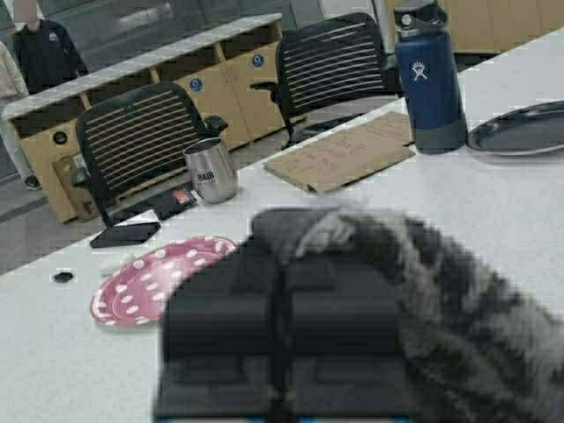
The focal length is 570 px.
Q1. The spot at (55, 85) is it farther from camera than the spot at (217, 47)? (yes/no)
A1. Yes.

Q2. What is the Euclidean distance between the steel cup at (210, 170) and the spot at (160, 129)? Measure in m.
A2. distance from the steel cup at (210, 170) to the spot at (160, 129) is roughly 0.95 m

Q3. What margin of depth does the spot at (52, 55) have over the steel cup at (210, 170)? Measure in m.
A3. How much farther the spot at (52, 55) is than the steel cup at (210, 170) from the camera: 3.14 m.

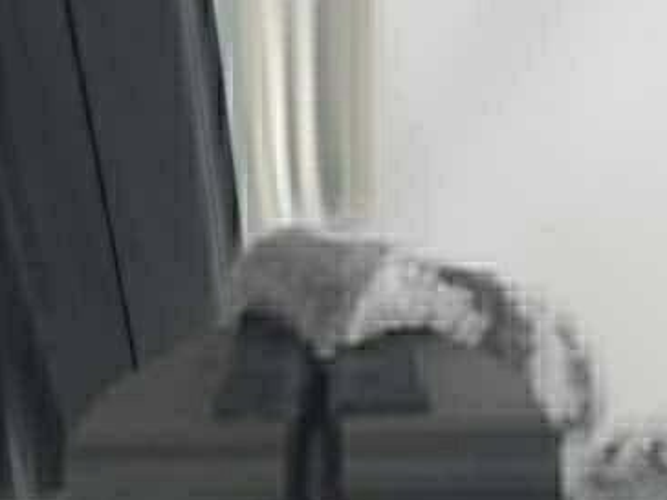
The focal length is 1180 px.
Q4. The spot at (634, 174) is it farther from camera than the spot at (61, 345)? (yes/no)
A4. No.

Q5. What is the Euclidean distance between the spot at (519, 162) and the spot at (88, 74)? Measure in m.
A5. distance from the spot at (519, 162) to the spot at (88, 74) is roughly 0.16 m

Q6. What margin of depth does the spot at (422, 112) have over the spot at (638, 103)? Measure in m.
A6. How much farther the spot at (422, 112) is than the spot at (638, 103) from the camera: 0.06 m.

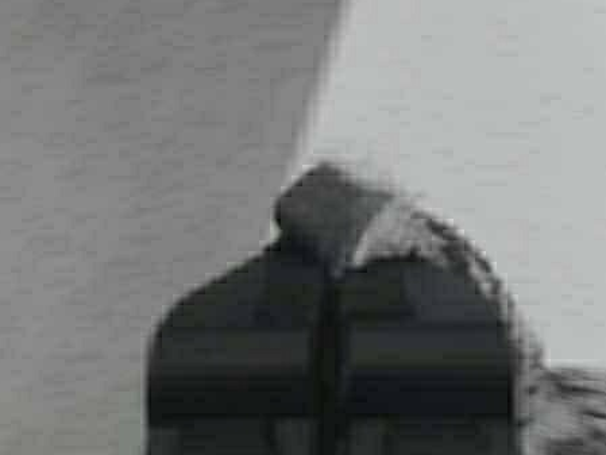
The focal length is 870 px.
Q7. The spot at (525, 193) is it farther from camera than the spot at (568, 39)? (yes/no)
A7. No.

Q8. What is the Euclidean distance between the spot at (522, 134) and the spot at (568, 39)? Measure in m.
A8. distance from the spot at (522, 134) to the spot at (568, 39) is roughly 0.10 m

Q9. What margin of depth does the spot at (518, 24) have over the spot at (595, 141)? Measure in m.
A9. How much farther the spot at (518, 24) is than the spot at (595, 141) from the camera: 0.11 m.

